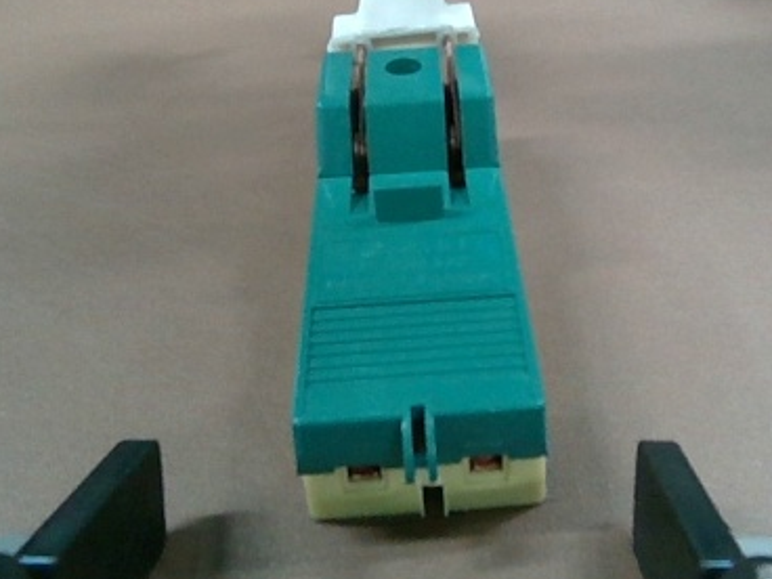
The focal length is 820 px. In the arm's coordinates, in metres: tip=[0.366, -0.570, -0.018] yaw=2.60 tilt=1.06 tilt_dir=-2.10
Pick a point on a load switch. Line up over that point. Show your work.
Load switch: pixel (414, 303)
Going straight down, the gripper lands at: (400, 490)
Gap right in the picture ≈ 0.006 m
Gap up in the picture ≈ 0.014 m
Picture right, in the arm's axes = (cos(yaw), sin(yaw)) = (cos(2.60), sin(2.60)) = (-0.857, 0.516)
Picture up, in the arm's axes = (-sin(yaw), cos(yaw)) = (-0.516, -0.857)
Move = gap right * picture right + gap up * picture up = 0.006 * (-0.857, 0.516) + 0.014 * (-0.516, -0.857) = (-0.012, -0.009) m
Target = tip + move = (0.366, -0.570) + (-0.012, -0.009) = (0.354, -0.579) m
Length of the move = sqrt((-0.012)^2 + (-0.009)^2) = 0.015 m
Already lined up (within 0.02 m)? 0.015 < 0.02, so yes
